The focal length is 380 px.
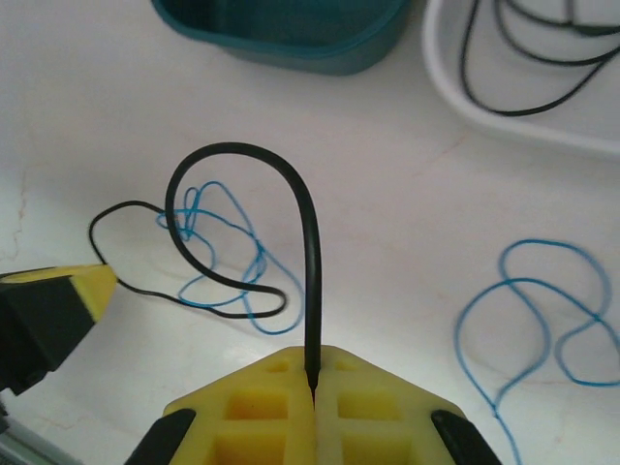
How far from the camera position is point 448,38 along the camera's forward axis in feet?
0.76

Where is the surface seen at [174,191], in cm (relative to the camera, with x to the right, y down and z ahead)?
(-10.4, -3.2, 29.8)

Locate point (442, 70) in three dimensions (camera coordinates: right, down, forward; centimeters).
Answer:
(6.4, -7.7, 18.0)

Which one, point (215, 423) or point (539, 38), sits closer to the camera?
point (215, 423)

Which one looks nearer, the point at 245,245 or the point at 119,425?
the point at 245,245

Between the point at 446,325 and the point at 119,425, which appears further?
the point at 119,425

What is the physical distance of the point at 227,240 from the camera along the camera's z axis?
28.8 centimetres

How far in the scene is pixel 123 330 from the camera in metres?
0.32

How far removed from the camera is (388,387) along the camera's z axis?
0.235 feet

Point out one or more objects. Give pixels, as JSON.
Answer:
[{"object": "black cable", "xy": [308, 243]}]

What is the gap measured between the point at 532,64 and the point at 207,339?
28.7 cm

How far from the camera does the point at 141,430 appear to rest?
316 mm

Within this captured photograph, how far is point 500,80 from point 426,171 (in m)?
0.07

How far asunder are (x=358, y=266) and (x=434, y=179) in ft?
0.25

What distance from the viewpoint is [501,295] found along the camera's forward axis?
0.23 metres

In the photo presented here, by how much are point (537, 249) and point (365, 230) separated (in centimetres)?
10.3

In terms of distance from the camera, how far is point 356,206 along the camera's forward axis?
0.26 m

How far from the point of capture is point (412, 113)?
24.5cm
